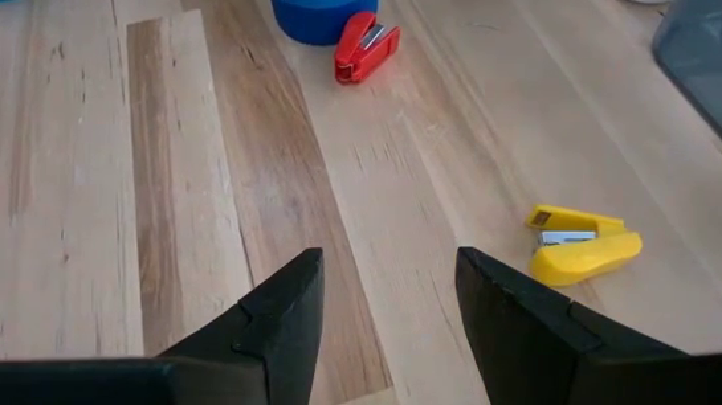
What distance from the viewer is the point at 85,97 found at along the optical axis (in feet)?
0.725

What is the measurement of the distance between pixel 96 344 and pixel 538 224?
0.182 metres

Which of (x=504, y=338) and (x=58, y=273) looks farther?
(x=58, y=273)

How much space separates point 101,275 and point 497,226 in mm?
167

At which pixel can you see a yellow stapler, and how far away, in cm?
(582, 244), 16.1 cm

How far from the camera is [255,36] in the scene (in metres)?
0.239

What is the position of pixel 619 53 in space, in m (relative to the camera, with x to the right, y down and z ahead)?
(0.139, -0.080, 0.228)

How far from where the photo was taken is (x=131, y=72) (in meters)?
0.228

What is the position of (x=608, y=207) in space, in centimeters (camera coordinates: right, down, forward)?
(10.8, 0.2, 18.7)

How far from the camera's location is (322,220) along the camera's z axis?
186 millimetres

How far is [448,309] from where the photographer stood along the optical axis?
0.552ft

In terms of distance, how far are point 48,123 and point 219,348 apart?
216 millimetres

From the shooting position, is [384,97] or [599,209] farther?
[384,97]

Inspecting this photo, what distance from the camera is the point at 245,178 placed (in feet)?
0.645

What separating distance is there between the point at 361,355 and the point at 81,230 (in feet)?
0.436

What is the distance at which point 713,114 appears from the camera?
0.679 ft

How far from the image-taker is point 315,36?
0.755 ft

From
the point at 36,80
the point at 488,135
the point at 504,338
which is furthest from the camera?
the point at 36,80
